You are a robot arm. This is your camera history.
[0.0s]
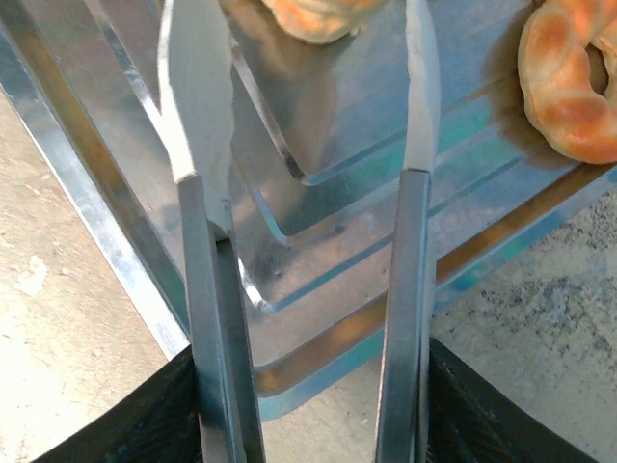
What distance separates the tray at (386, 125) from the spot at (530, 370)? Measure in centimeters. Around 16.8 cm.
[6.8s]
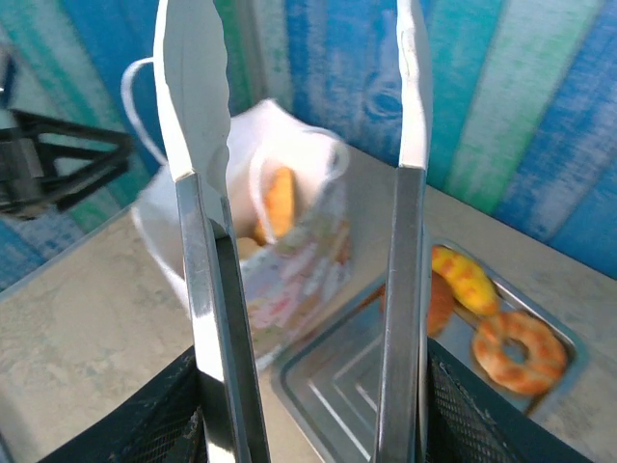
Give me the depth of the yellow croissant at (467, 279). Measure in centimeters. Around 52.4 cm.
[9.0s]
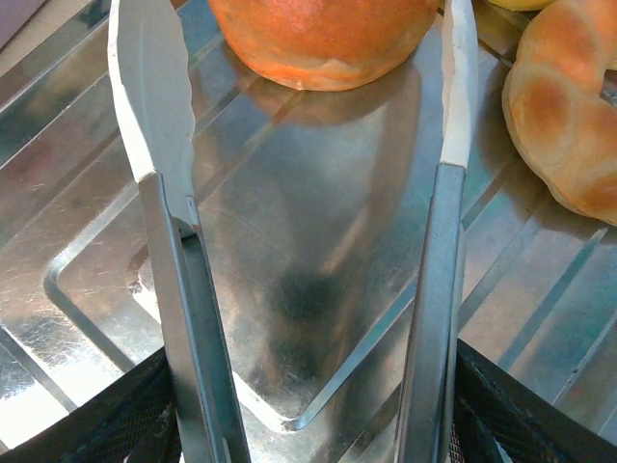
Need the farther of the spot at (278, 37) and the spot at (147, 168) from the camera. The spot at (278, 37).
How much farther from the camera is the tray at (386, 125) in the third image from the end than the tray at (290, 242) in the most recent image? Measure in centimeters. 4.5 cm.
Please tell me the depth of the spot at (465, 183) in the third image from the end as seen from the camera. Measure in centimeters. Around 20.6 cm.
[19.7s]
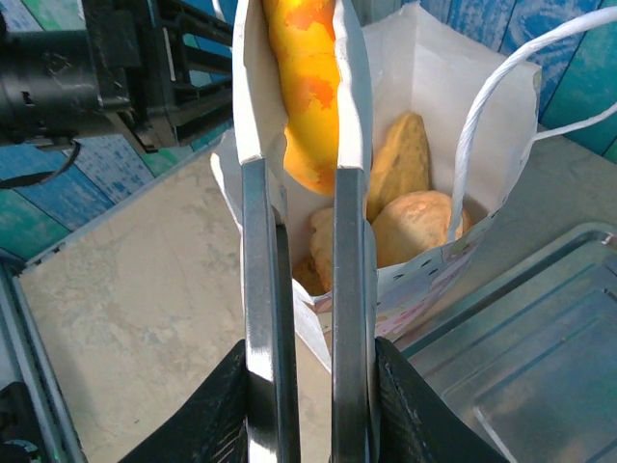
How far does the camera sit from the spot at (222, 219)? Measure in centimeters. Around 53.2 cm.
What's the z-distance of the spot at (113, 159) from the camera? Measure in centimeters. Around 58.8 cm.
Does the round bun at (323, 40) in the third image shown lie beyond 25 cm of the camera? No.
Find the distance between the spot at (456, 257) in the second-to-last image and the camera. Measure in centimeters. Around 8.2 cm.
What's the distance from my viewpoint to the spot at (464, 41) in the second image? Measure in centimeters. Around 51.2 cm.
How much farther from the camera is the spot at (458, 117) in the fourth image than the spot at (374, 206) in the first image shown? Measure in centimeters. 11.5 cm.
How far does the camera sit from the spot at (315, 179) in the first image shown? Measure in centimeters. Around 18.2 cm.
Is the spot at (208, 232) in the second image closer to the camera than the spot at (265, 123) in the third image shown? Yes.
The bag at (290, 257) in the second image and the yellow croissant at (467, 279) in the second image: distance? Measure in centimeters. Around 30.7 cm.
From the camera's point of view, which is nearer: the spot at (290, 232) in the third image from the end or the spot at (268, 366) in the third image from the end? The spot at (290, 232) in the third image from the end.
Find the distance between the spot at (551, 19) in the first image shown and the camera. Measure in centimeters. Around 19.6 cm.
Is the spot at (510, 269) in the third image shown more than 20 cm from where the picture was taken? No.
